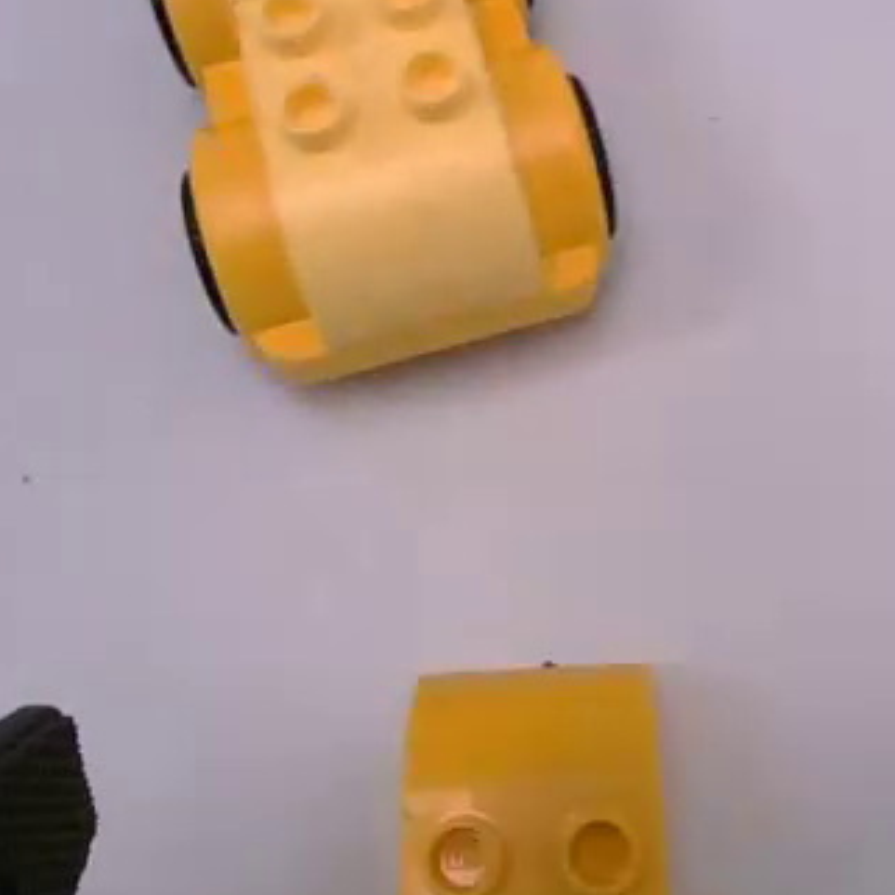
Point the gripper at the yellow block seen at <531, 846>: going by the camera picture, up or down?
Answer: down
